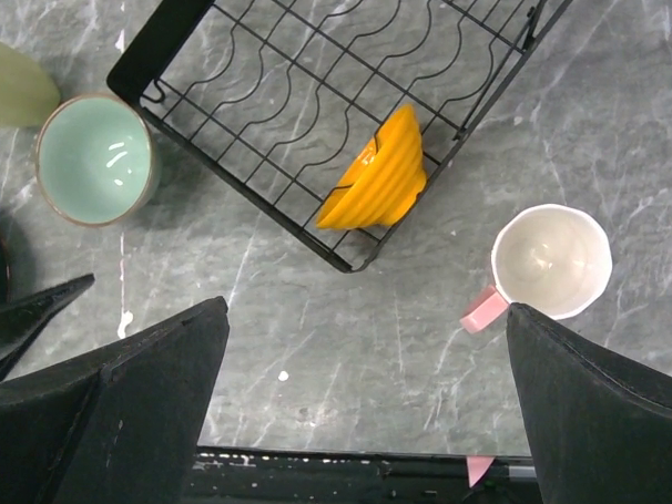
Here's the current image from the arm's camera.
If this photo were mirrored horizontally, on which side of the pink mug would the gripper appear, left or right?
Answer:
right
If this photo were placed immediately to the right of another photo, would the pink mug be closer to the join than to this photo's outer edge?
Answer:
no
